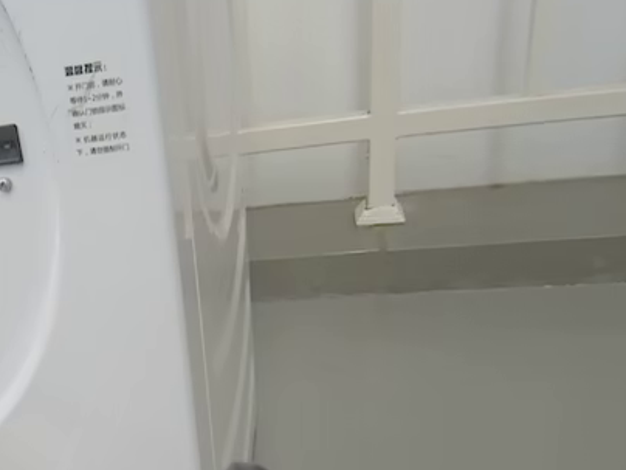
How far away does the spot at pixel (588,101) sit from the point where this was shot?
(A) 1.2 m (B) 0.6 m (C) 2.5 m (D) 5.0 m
A
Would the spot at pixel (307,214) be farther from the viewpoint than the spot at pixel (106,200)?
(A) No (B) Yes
B
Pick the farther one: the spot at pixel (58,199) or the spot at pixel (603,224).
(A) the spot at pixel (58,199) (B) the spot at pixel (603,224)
B
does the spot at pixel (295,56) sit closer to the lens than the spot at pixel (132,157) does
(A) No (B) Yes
A
